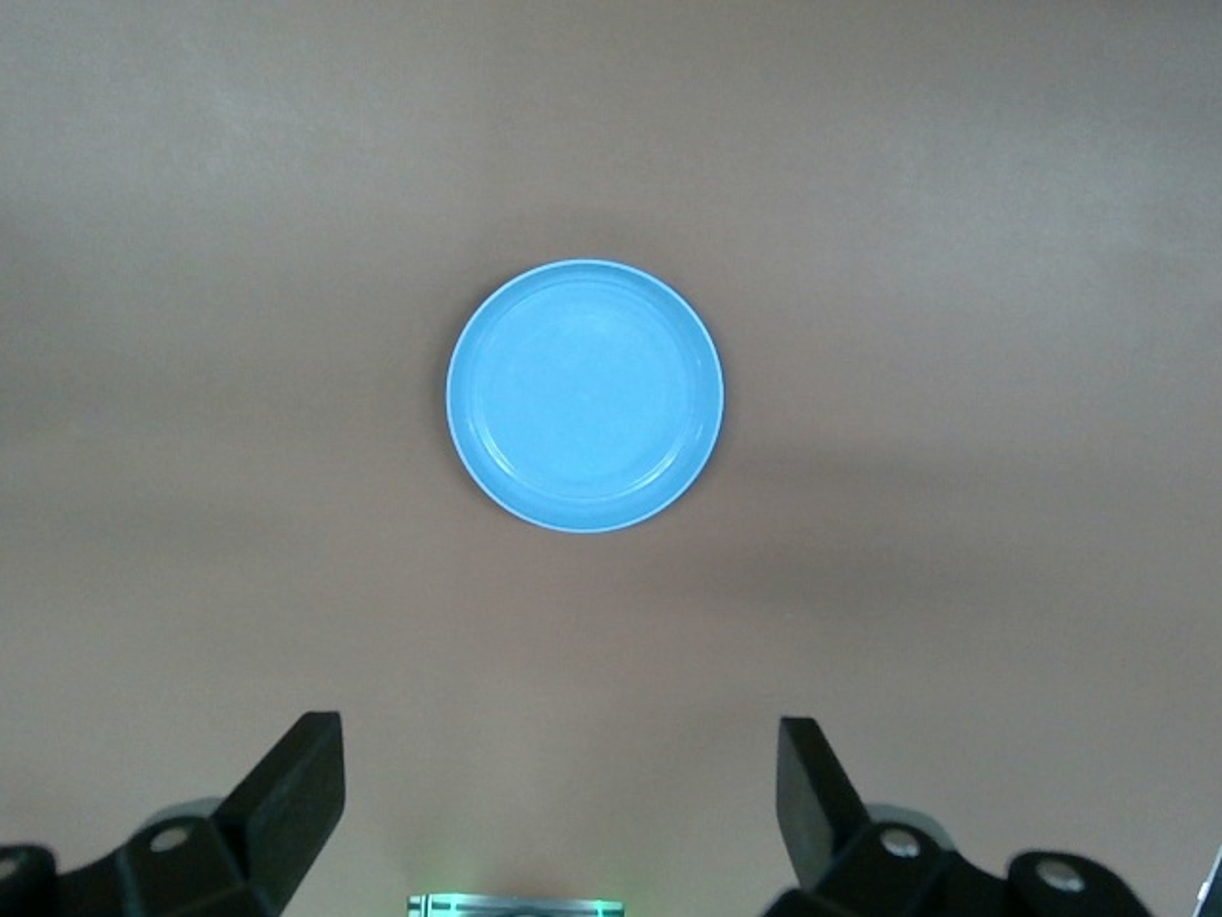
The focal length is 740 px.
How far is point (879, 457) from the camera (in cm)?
57.6
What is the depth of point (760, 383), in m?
0.555
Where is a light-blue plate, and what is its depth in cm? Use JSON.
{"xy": [583, 386], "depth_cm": 54.3}
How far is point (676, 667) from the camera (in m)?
0.609
